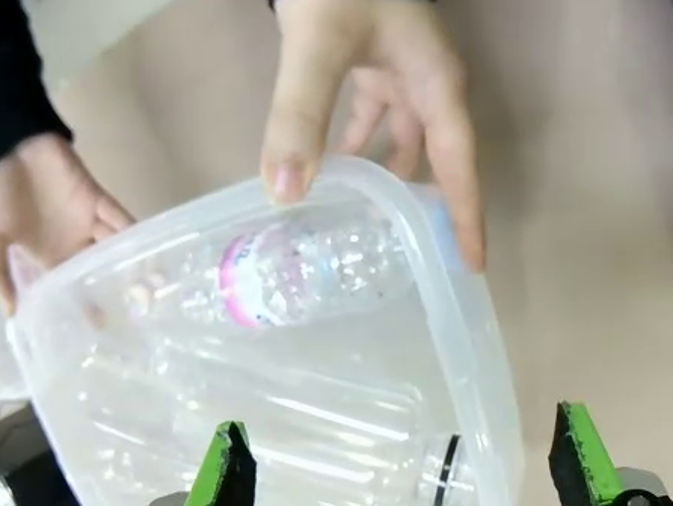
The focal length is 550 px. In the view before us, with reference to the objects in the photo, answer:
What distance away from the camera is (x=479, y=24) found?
12.73 inches

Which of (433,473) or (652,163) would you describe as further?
(433,473)

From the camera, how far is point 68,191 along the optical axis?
1.074ft

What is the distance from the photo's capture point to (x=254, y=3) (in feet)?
1.332

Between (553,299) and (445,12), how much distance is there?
201mm

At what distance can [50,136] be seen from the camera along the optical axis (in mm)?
323

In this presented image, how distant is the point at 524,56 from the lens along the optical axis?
12.32 inches

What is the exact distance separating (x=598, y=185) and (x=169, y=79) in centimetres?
36.8

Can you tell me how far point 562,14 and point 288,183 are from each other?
0.216 metres

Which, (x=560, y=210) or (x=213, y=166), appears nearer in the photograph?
(x=560, y=210)

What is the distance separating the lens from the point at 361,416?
381mm

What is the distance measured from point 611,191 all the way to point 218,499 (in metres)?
0.287

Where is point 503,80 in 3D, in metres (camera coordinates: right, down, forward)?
(0.103, -0.110, 0.323)

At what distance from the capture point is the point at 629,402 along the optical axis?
0.313 m

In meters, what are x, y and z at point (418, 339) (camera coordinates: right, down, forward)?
(0.053, 0.056, 0.351)

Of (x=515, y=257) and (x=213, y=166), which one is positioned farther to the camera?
(x=213, y=166)

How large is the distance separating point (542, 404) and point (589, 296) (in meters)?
0.083

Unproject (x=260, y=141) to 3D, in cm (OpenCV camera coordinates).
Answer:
(-6.1, -8.8, 42.6)

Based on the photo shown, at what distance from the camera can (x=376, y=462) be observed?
0.381 metres

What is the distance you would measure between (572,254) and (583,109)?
9.1cm

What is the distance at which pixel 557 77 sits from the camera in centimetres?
30.5
